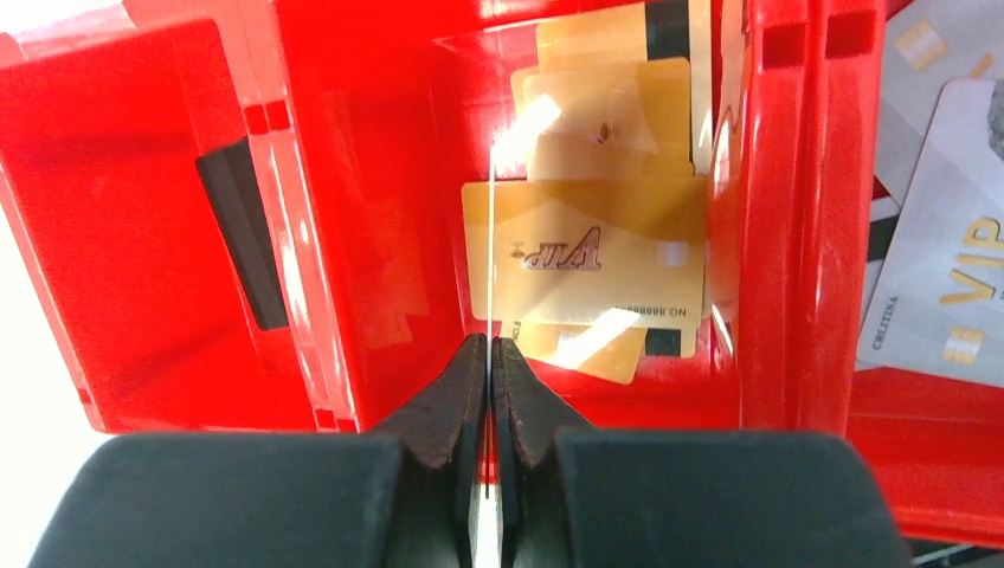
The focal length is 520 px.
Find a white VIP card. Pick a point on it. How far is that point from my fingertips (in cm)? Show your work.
Where the fingertips would meet: at (487, 346), depth ≈ 14.9 cm
White VIP card: at (932, 330), depth ≈ 15.6 cm
Forward = object depth - fingertip depth = 15.6 - 14.9 = 0.7 cm
Right of the fingertips ≈ 13.7 cm
Down from the fingertips ≈ -0.4 cm
Straight-line distance = sqrt(forward^2 + right^2 + down^2) = sqrt(0.7^2 + 13.7^2 + (-0.4)^2) = 13.7 cm
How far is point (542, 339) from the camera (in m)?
0.200
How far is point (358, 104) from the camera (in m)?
0.148
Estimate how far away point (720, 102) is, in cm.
15.7
